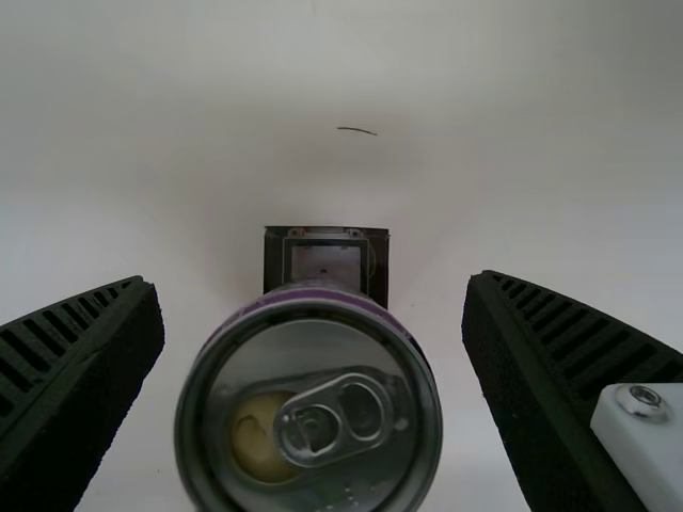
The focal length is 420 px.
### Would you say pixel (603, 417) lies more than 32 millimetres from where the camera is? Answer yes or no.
yes

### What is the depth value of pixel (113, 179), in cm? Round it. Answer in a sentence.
The distance between the lens and pixel (113, 179) is 23 centimetres.

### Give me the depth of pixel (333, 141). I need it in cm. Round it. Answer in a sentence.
From the viewpoint of this photo, pixel (333, 141) is 23 centimetres away.

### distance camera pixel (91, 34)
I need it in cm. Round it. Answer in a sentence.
Pixel (91, 34) has a depth from the camera of 23 centimetres.

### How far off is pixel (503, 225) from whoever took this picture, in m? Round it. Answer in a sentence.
Along the camera's viewing axis, pixel (503, 225) is 0.24 metres out.

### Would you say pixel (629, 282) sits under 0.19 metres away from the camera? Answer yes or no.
no

